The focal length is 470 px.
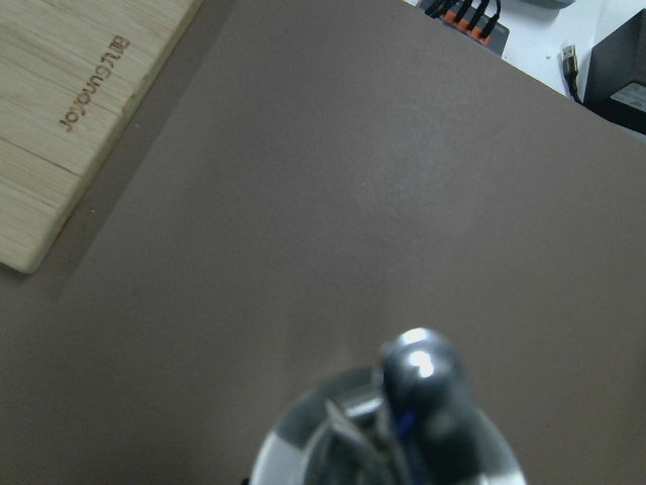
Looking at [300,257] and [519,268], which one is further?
[519,268]

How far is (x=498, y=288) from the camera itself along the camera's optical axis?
32.8 centimetres

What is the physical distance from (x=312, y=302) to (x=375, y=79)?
168mm

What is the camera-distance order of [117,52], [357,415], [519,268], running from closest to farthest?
[357,415]
[117,52]
[519,268]

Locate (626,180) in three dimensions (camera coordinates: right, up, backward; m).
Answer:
(0.234, 0.047, -0.360)

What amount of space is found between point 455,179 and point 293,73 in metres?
0.14

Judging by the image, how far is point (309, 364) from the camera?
29.8 centimetres

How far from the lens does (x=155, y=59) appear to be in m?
0.30

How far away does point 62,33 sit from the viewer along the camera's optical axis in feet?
0.95

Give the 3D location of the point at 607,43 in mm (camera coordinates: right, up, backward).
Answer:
(289, 201, -474)

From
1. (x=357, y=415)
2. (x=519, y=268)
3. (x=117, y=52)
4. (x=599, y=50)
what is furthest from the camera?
(x=599, y=50)

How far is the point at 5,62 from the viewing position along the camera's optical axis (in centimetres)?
28.1

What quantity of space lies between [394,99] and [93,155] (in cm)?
20.5

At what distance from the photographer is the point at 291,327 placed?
0.985 feet

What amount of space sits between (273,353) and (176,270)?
0.08 m

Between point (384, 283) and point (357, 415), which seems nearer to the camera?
point (357, 415)

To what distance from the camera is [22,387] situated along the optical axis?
269mm

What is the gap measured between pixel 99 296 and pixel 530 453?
0.30 metres

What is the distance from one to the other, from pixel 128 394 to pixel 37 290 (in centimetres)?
8.3

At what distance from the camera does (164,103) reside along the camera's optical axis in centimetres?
30.9

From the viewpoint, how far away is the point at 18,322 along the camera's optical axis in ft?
0.90

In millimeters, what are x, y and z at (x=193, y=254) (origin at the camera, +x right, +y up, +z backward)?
(-83, -8, -297)
